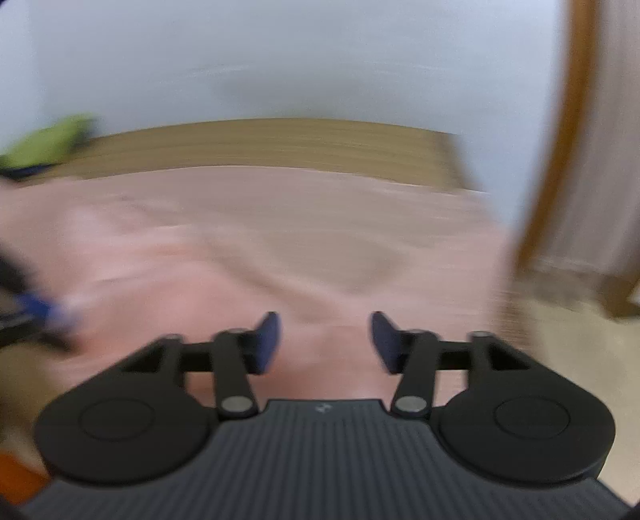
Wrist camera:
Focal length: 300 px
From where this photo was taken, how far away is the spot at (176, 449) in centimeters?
The estimated depth of the spot at (176, 449) from the camera is 4.4 cm.
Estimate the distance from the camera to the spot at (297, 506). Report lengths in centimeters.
The spot at (297, 506) appears at a camera distance of 3.7 cm.
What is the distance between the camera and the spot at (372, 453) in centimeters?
The spot at (372, 453) appears at a camera distance of 4.8 cm.
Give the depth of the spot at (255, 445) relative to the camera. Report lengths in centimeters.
The range from the camera to the spot at (255, 445) is 4.9 cm.
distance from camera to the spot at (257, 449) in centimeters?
The estimated depth of the spot at (257, 449) from the camera is 4.8 cm.
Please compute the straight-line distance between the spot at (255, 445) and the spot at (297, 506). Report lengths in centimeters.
The Euclidean distance from the spot at (255, 445) to the spot at (297, 506) measures 1.6 cm.
